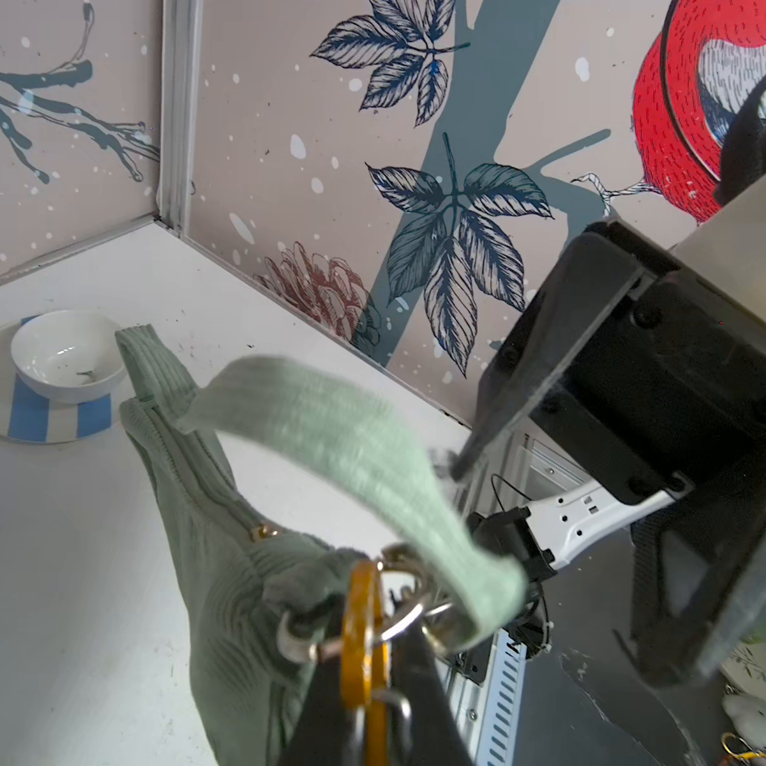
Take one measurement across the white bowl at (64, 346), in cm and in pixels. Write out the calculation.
Real size ≈ 11.6 cm
Opposite edges: (61, 310), (73, 403)
Size in pixels = sqrt((73 - 61)^2 + (403 - 310)^2) = 94 px
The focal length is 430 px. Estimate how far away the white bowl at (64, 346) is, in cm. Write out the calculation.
Distance from the camera = focal length * real size / size in pixels = 430 * 11.6 / 94 = 53.1 cm
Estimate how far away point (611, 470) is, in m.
0.161
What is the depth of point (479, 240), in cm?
66.1
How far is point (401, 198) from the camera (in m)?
0.677
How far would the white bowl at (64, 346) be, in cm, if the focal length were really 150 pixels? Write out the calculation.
Distance from the camera = focal length * real size / size in pixels = 150 * 11.6 / 94 = 18.5 cm
